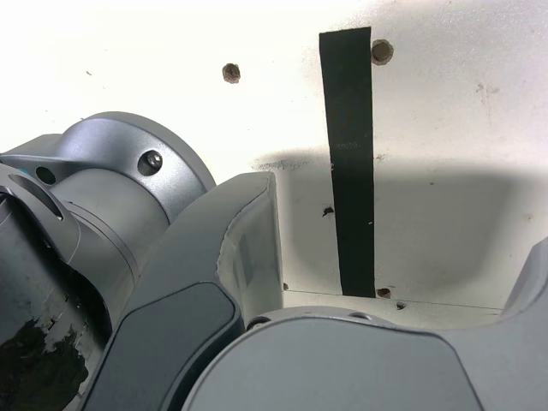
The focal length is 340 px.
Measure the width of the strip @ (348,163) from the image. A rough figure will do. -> 2 cm.
